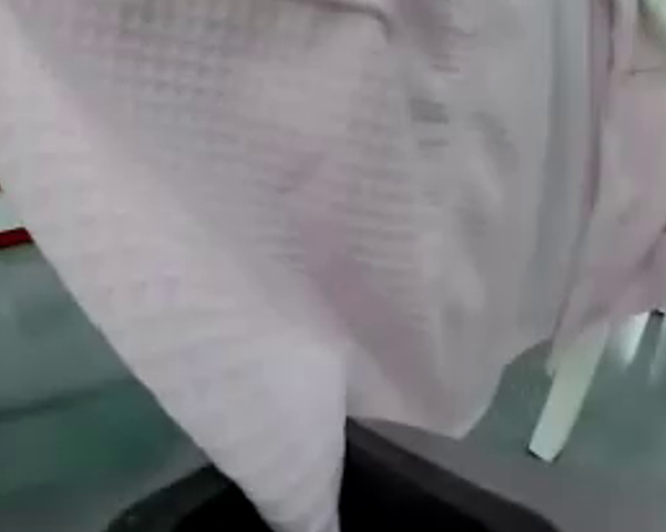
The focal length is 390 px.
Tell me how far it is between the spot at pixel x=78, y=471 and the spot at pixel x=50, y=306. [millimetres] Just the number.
843
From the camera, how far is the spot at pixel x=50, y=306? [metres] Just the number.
1.286
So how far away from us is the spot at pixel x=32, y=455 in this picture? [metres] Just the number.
0.710
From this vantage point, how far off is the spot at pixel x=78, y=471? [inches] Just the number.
27.5
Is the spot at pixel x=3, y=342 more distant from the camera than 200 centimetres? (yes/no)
no
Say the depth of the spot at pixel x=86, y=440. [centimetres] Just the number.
77.5
